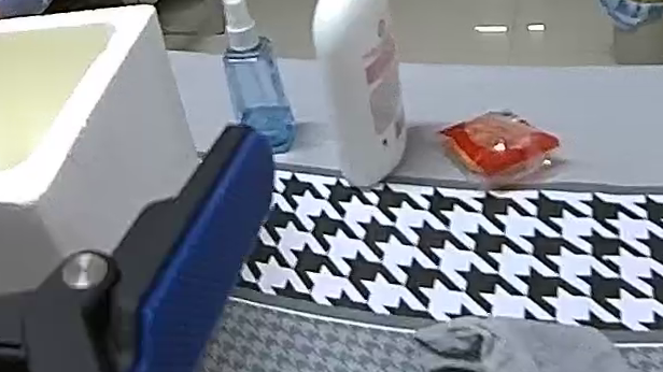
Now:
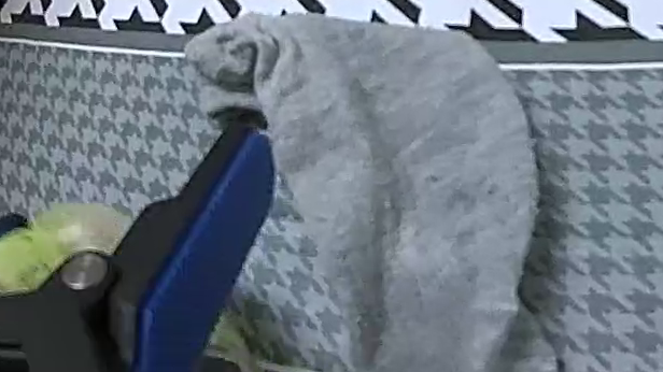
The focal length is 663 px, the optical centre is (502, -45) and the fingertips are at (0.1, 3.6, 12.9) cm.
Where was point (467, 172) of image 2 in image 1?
out of view
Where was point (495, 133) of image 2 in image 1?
out of view
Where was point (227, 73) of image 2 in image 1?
[453, 349]
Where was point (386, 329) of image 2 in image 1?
out of view
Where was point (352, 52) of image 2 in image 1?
[532, 339]
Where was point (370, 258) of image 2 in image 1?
out of view
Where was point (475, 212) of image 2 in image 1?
out of view
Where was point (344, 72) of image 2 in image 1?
[531, 351]
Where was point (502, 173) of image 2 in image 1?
out of view
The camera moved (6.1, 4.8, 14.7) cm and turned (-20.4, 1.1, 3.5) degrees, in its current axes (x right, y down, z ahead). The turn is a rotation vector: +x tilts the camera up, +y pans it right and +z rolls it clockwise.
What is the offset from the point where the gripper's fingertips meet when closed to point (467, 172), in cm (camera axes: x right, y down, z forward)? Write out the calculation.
Match in image 1: out of view, so can't triangulate
Depth by eye ~ 17.3 cm
Right of the camera ~ -0.9 cm
Down from the camera ~ 5.9 cm
Offset = (right, down, depth) - fingertips = (-0.9, 5.9, 17.3) - (0.1, 3.6, 12.9) = (-1.0, 2.3, 4.4) cm
Is that point where the fingertips would close? no
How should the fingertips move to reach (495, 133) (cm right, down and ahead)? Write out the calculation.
Match in image 1: out of view, so can't triangulate
Depth by eye ~ 17.3 cm
Right of the camera ~ -0.2 cm
Down from the camera ~ 4.8 cm
Offset = (right, down, depth) - fingertips = (-0.2, 4.8, 17.3) - (0.1, 3.6, 12.9) = (-0.3, 1.2, 4.4) cm
Is that point where the fingertips would close? no
